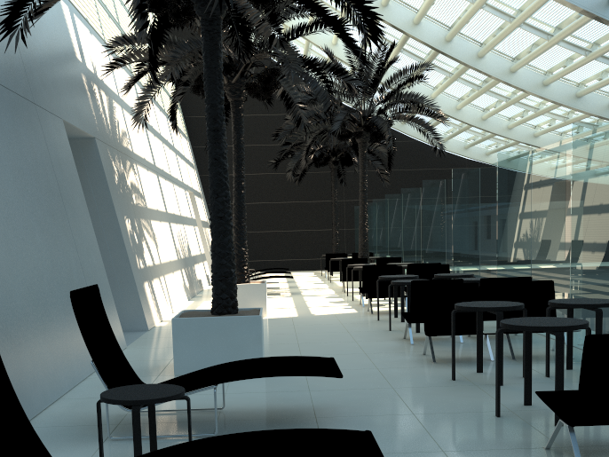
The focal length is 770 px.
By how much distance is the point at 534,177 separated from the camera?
37.4 feet

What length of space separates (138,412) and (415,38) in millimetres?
18176

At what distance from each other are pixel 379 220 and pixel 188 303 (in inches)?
370

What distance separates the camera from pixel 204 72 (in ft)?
30.1

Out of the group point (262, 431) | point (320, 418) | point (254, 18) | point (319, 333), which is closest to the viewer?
point (262, 431)

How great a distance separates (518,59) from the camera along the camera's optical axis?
21459 millimetres

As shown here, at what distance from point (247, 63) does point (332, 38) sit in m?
13.1

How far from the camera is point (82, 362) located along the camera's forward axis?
848cm

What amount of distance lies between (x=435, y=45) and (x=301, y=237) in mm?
14000

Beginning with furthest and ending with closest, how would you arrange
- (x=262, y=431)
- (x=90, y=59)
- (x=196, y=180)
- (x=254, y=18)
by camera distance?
(x=196, y=180), (x=90, y=59), (x=254, y=18), (x=262, y=431)

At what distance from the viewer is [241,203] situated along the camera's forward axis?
14898mm

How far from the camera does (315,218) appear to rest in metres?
33.8

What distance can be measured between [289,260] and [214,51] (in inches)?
980

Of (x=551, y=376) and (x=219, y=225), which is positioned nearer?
(x=551, y=376)

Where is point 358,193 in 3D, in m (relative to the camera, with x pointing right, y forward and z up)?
(2.31, 33.92, 1.45)

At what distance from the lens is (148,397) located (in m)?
4.85

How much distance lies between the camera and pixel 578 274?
867 centimetres

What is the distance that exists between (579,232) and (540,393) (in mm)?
3694

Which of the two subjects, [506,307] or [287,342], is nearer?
[506,307]

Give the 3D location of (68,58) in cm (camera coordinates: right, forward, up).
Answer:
(-371, 1254, 265)

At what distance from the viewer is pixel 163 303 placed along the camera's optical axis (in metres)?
15.1

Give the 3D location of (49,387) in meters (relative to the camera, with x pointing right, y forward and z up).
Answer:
(-2.42, 7.17, -1.50)

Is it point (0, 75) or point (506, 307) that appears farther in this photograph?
point (0, 75)
